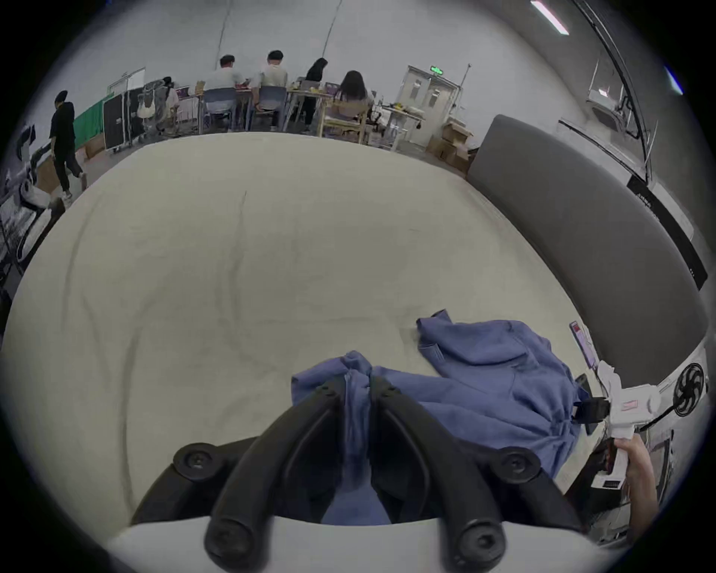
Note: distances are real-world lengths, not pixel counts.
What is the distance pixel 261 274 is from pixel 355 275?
0.143 meters

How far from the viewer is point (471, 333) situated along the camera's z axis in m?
0.277

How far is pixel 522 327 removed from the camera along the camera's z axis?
30.8 centimetres

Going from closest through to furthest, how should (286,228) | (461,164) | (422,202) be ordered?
(286,228), (422,202), (461,164)

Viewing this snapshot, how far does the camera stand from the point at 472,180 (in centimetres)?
108.1

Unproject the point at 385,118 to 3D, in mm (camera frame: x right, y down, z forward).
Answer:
(535, -3293, 3254)

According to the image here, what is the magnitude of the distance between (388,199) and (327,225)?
0.786ft

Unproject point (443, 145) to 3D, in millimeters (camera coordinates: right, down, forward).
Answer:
(2231, -3700, 4438)

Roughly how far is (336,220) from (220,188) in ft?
0.995

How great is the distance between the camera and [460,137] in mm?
4363

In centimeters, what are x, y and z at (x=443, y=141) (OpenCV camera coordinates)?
(220.6, -379.7, 438.2)

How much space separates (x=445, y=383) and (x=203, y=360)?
252mm

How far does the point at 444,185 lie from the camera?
835mm

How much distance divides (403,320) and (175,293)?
32.9 centimetres

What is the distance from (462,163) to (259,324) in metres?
5.549

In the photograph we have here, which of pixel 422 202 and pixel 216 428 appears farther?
pixel 422 202

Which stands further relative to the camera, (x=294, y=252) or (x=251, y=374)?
(x=294, y=252)

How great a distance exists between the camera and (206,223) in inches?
12.55

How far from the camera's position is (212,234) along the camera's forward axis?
306 millimetres

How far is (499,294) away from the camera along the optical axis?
0.410 m

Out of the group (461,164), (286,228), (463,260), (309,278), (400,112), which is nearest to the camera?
(309,278)

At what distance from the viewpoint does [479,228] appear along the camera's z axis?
614mm

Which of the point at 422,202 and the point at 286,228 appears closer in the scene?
the point at 286,228
